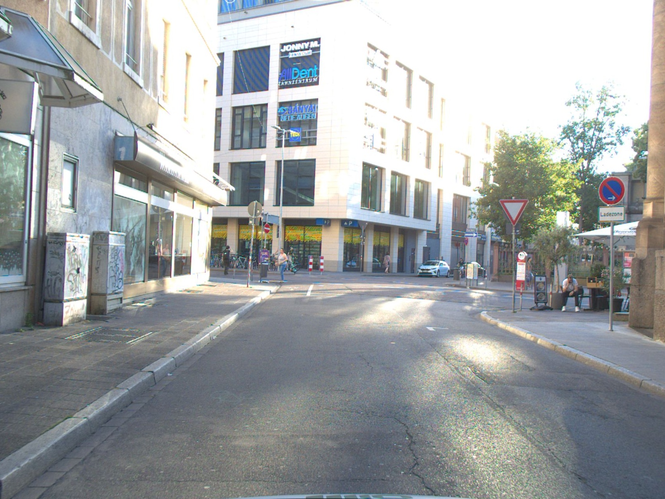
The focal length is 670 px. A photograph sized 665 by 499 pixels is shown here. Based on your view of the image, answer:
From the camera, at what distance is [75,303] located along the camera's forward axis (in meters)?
11.6

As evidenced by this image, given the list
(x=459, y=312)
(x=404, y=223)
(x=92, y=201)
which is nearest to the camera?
(x=92, y=201)

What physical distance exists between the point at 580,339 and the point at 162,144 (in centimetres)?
1223

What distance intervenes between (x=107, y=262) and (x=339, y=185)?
120ft

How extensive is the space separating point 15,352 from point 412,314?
10.9 metres

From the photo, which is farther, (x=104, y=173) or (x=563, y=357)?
(x=104, y=173)

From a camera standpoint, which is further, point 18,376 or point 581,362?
point 581,362

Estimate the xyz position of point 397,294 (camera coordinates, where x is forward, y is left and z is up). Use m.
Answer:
(25.31, -2.46, -1.61)

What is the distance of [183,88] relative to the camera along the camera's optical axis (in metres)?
21.4

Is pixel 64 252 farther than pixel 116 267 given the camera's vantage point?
No

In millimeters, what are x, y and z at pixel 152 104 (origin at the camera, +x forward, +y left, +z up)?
(17555, 4726, 3640)

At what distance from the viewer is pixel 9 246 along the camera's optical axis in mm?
10752

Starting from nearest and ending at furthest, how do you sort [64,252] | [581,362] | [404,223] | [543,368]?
[543,368]
[581,362]
[64,252]
[404,223]

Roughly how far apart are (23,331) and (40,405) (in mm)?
4674

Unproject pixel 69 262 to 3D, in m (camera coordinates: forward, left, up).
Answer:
(11.18, 4.40, -0.20)

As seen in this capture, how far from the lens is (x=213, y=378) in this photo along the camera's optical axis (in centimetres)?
801

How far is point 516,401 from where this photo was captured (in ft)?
23.5

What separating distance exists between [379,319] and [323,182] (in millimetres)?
35464

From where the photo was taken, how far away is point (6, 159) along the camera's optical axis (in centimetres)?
1076

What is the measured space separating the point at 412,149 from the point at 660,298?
1836 inches

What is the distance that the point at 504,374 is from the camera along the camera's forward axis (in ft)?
28.4

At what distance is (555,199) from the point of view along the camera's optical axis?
45.1 meters

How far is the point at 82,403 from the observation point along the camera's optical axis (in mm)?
6116
